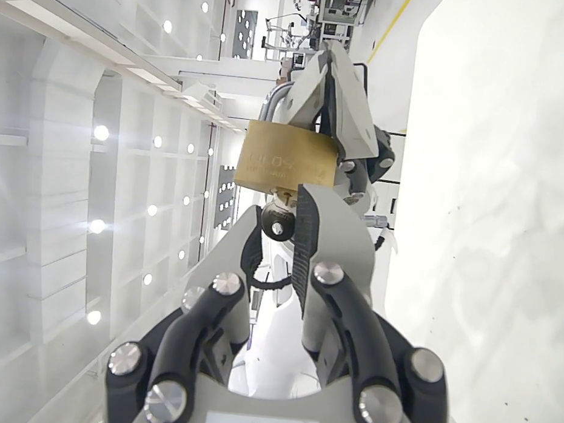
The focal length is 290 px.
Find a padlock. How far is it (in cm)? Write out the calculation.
Location: (286, 162)
Opposite edges: (281, 192), (295, 127)
Span in pixels = sqrt((295 - 281)**2 + (192 - 127)**2) = 66 px
Physical span ~ 4.3 cm
Distance = focal length * physical span / span in pixels = 290 * 4.3 / 66 = 18.9 cm
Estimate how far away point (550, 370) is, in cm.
22.5
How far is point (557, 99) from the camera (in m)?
0.24
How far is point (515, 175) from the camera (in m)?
0.29
